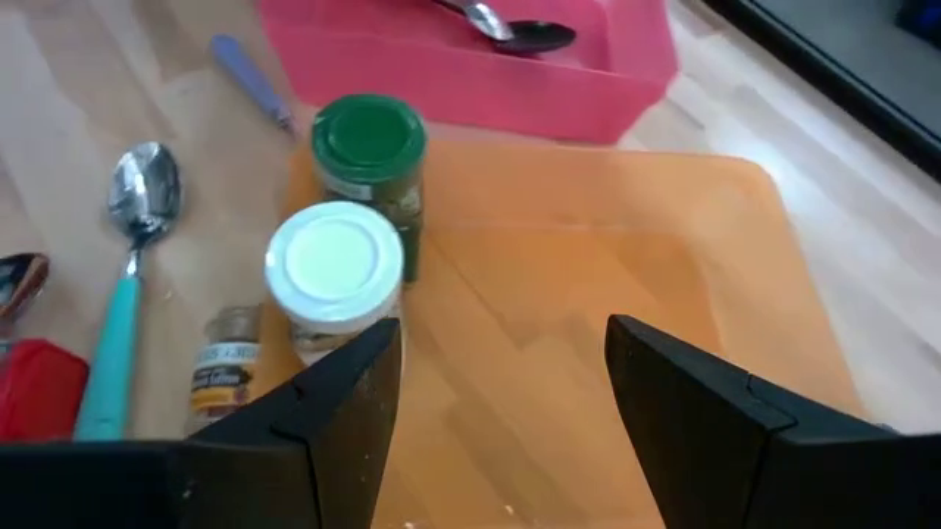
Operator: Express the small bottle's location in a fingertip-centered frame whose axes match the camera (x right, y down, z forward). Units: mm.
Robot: (-115, 31, 90)
